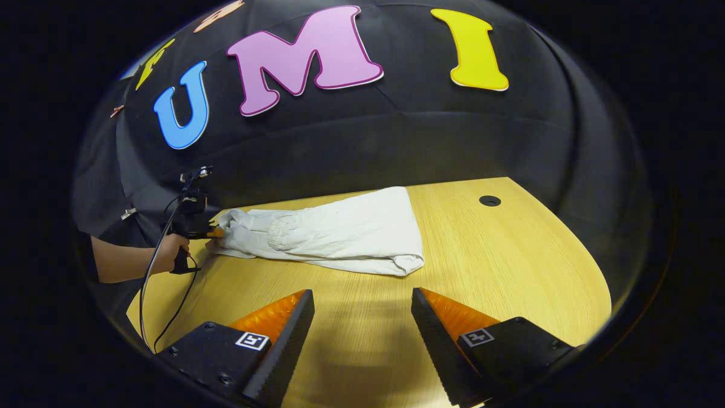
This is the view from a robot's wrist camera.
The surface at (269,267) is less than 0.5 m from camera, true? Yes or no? Yes
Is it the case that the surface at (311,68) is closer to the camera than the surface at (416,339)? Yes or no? No
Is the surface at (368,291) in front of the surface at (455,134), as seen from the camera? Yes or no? Yes
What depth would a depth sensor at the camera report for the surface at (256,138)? About 0.433 m
